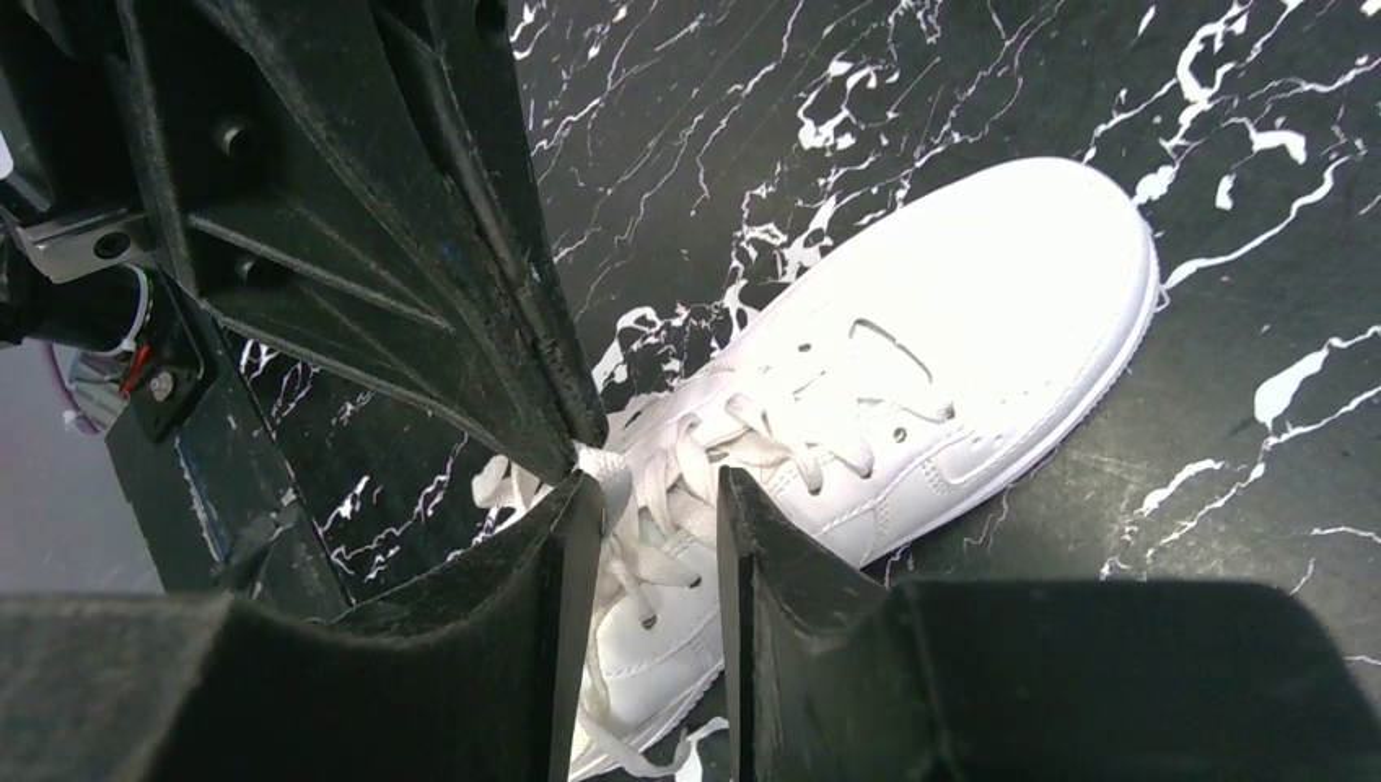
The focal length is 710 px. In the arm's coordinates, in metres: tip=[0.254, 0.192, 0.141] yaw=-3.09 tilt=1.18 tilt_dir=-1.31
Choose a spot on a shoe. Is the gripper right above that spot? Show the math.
Shoe: pixel (932, 357)
Spot straight below the gripper: (708, 495)
Gap right in the picture ≈ 0.052 m
Gap up in the picture ≈ 0.035 m
Picture right, in the arm's axes = (cos(yaw), sin(yaw)) = (cos(-3.09), sin(-3.09)) = (-0.999, -0.052)
Picture up, in the arm's axes = (-sin(yaw), cos(yaw)) = (0.052, -0.999)
Move = gap right · picture right + gap up · picture up = 0.052 · (-0.999, -0.052) + 0.035 · (0.052, -0.999) = (-0.050, -0.038) m
Target = tip + move = (0.254, 0.192) + (-0.050, -0.038) = (0.204, 0.154) m
Length of the move = √((-0.050)² + (-0.038)²) = 0.063 m
Lined up (within 0.02 m)? 0.063 ≥ 0.02, so no
